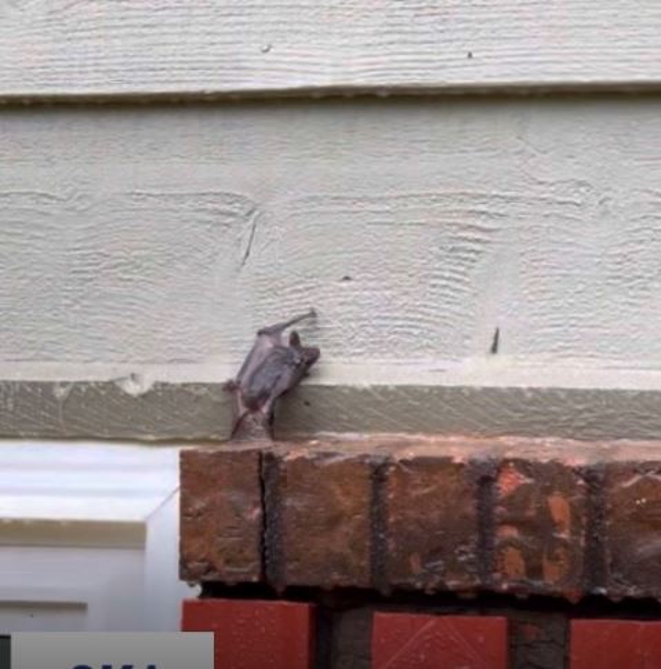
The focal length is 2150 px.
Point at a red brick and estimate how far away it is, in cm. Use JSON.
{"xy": [319, 517], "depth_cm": 142.1}
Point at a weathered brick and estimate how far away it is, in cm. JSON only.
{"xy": [540, 526], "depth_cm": 139.4}
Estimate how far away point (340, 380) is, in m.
1.537
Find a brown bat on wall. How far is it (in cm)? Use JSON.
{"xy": [268, 378], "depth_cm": 152.4}
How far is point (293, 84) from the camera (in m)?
1.552
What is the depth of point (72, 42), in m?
1.590
